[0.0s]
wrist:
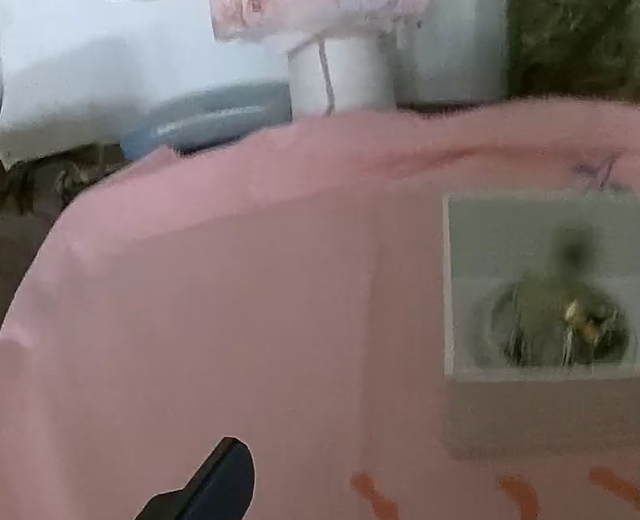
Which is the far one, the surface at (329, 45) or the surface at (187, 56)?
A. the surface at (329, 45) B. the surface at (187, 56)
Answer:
B. the surface at (187, 56)
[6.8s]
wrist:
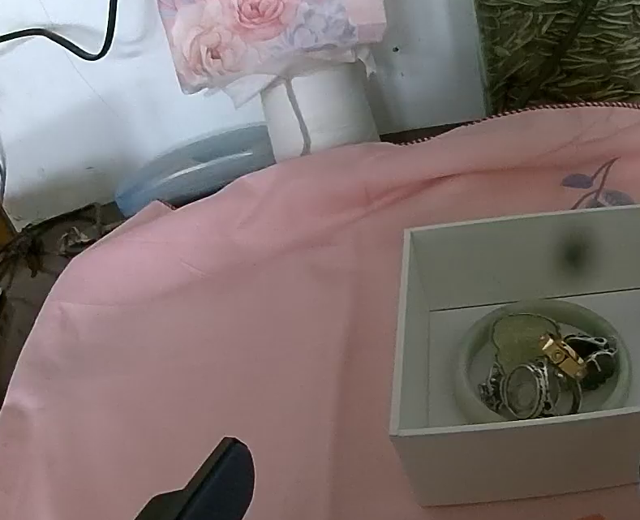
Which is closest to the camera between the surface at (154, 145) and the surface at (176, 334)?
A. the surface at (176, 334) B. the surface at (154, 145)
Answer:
A. the surface at (176, 334)
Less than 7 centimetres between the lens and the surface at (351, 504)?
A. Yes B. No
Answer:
B. No
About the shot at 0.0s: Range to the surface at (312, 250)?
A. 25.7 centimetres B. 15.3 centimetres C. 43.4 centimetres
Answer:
A. 25.7 centimetres
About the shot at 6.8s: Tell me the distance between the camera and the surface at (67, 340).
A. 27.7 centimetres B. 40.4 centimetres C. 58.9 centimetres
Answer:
A. 27.7 centimetres
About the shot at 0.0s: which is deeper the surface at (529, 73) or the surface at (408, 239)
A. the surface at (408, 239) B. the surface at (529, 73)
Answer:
B. the surface at (529, 73)
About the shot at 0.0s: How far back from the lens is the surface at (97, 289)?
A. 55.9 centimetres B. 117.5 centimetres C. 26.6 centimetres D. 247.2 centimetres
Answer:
C. 26.6 centimetres
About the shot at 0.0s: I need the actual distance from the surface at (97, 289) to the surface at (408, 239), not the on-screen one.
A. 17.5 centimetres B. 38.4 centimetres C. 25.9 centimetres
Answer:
A. 17.5 centimetres
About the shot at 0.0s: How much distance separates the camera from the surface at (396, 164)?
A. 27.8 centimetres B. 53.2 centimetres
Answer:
A. 27.8 centimetres
